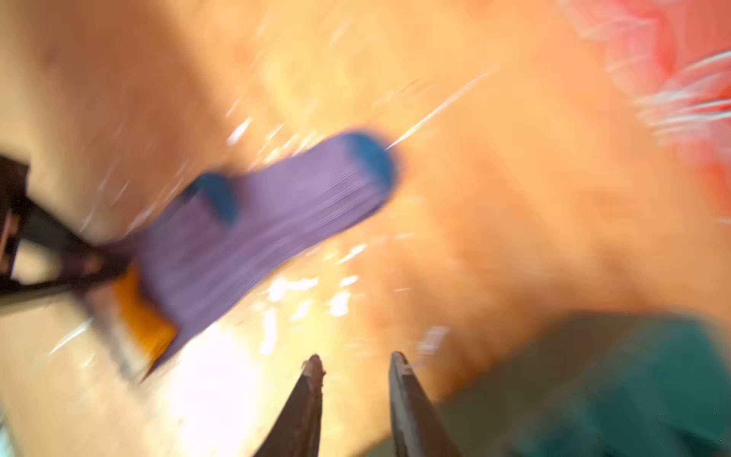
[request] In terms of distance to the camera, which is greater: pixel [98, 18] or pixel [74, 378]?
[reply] Pixel [98, 18].
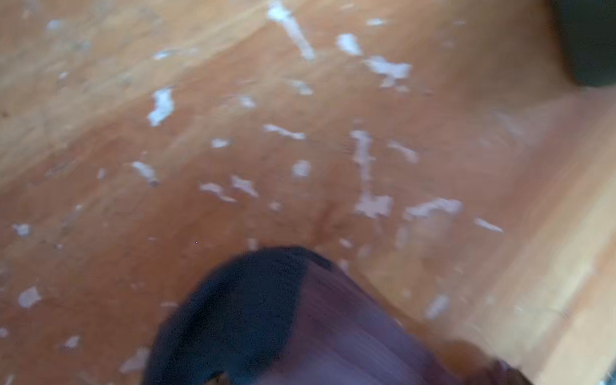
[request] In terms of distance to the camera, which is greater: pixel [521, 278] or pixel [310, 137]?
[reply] Pixel [521, 278].
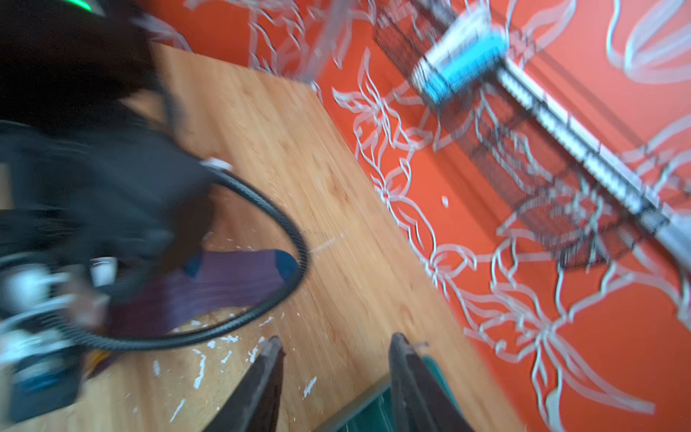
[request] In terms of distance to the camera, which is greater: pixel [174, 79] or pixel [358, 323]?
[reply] Pixel [174, 79].
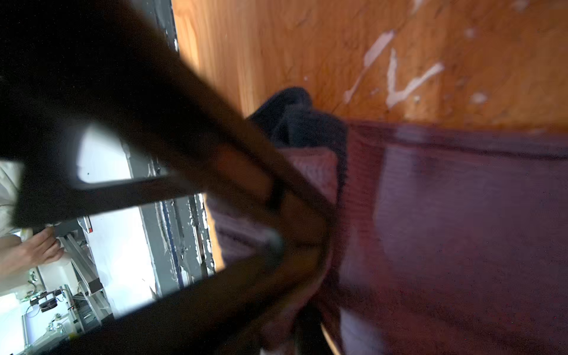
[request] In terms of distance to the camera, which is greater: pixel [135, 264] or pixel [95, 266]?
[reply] Pixel [95, 266].
